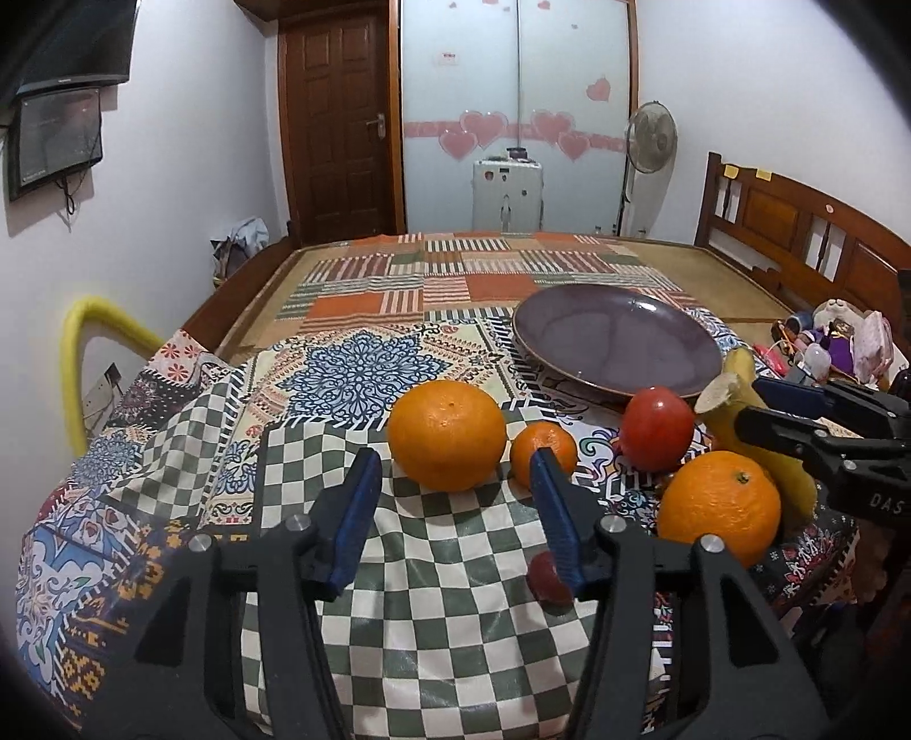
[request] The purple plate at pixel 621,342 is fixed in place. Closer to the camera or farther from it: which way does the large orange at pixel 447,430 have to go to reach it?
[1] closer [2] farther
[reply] 2
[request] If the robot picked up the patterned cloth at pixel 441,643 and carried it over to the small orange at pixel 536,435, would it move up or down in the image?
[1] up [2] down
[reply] 1
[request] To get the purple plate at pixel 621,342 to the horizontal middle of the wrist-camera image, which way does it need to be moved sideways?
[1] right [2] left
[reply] 2
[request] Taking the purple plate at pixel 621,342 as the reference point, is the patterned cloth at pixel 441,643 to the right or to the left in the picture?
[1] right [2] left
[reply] 2
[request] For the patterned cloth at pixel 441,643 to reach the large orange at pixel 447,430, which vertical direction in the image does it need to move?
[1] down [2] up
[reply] 2
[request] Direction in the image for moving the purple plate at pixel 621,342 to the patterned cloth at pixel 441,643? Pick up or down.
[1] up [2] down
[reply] 2
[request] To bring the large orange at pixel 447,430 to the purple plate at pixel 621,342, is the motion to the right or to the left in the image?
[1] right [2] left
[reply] 1
